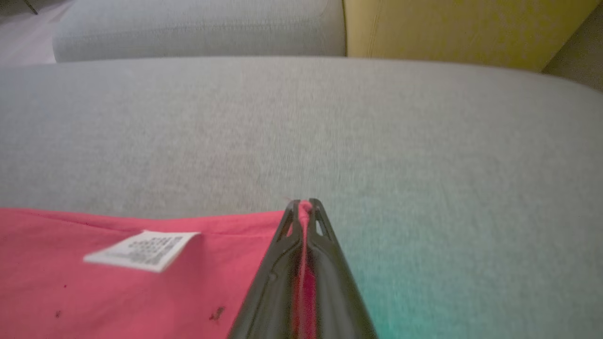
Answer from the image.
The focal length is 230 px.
### Which one is more distant from the lens: point (x=384, y=322) or point (x=57, y=100)?
Point (x=57, y=100).

### Is point (x=538, y=235) or point (x=99, y=14) the nearer one?
Point (x=538, y=235).

### Which lies at the greater depth: point (x=258, y=104) or point (x=278, y=183)?
Point (x=258, y=104).

### I'd like the distance from the camera to point (x=166, y=189).
6 inches.

